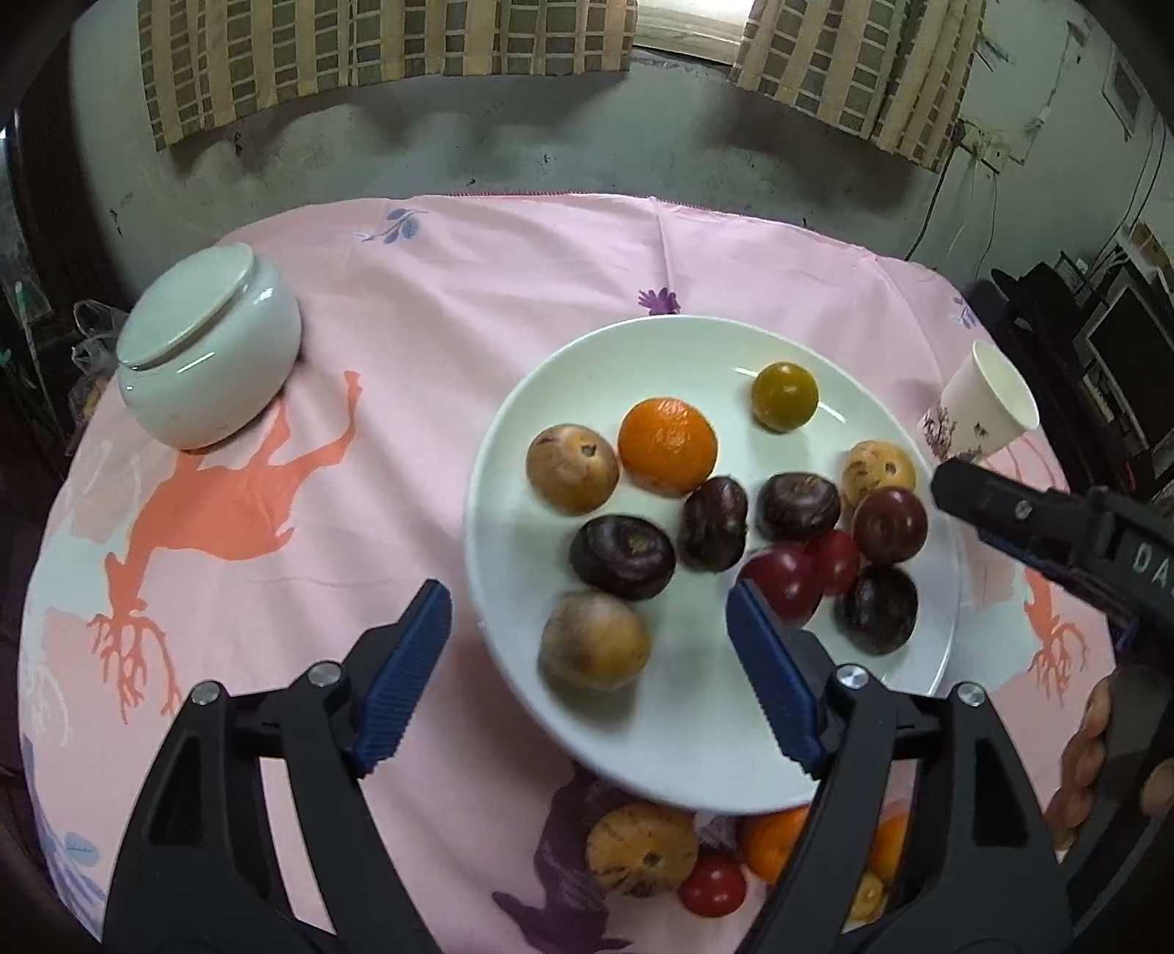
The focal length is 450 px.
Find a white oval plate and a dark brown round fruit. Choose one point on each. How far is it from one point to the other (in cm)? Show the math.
White oval plate: pixel (687, 737), depth ≈ 15.8 cm
Dark brown round fruit: pixel (625, 558), depth ≈ 17.4 cm
Offset in the image plane ≈ 7.9 cm
Depth offset = 17.4 − 15.8 = 1.6 cm
Distance = √(offset in the image plane² + depth offset²) = √(7.9² + 1.6²) = 8.1 cm
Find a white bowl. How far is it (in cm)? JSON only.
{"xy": [210, 339], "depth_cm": 17.0}
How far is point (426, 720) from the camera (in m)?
0.156
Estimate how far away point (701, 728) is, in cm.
16.1
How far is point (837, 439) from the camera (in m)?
0.246
